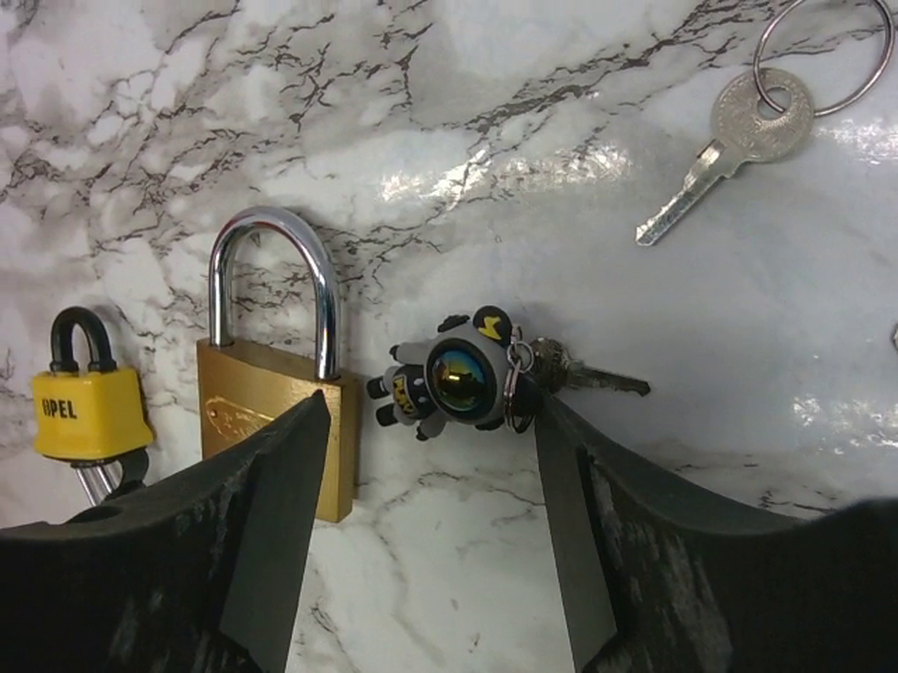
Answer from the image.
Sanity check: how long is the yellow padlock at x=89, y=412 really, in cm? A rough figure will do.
6 centimeters

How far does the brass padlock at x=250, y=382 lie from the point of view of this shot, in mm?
183 millimeters

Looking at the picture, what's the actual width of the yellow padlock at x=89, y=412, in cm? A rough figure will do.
4 centimeters

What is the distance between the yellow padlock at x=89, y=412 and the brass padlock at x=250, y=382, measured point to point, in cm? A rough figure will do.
9 centimeters

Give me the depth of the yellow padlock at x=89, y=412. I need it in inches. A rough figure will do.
9 inches

